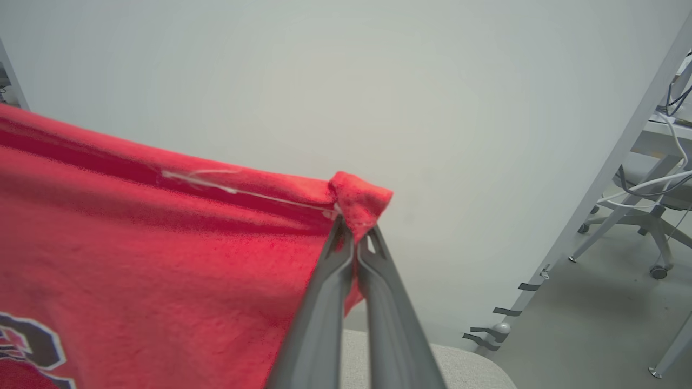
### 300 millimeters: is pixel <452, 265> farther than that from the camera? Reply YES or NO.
YES

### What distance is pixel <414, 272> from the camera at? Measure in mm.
626 millimeters

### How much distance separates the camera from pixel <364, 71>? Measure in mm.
432 millimeters

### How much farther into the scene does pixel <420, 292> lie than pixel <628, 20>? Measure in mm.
308 millimeters

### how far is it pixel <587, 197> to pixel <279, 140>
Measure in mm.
595 millimeters

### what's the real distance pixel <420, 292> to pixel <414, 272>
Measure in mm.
70 millimeters

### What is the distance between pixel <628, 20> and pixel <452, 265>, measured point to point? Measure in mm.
509 millimeters

